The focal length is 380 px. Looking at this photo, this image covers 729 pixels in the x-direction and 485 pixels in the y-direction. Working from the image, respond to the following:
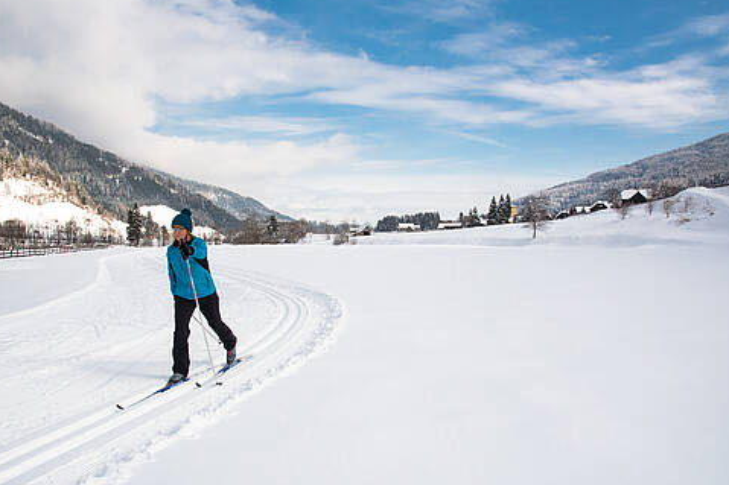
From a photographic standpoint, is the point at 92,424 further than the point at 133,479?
Yes

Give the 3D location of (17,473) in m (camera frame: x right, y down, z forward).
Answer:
(-2.74, 1.82, 2.75)

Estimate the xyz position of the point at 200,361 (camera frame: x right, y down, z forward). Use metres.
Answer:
(-2.61, 1.88, 5.70)

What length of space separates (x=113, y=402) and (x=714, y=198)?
212ft

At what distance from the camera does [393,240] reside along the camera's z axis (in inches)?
2910

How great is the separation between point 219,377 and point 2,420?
2.17 meters

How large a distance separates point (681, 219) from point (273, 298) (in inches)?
2117

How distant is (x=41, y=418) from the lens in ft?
12.1

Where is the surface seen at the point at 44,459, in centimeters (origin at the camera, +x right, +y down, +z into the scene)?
(-268, 182, 293)

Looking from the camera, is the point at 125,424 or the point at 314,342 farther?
the point at 314,342

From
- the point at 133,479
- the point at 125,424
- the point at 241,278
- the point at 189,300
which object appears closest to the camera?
the point at 133,479

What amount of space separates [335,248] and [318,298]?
32.1 meters

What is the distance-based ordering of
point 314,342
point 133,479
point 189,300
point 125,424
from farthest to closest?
point 314,342, point 189,300, point 125,424, point 133,479

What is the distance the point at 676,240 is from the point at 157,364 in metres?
49.8

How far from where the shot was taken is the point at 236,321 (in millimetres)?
8532

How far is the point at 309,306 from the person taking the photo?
400 inches

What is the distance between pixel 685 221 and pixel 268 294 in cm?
5339

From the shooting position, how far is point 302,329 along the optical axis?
7534mm

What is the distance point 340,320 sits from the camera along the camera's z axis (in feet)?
27.2

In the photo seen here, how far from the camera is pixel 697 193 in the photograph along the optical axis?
51450 millimetres

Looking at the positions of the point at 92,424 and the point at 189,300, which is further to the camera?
the point at 189,300

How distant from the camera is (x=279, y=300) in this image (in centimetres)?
1135
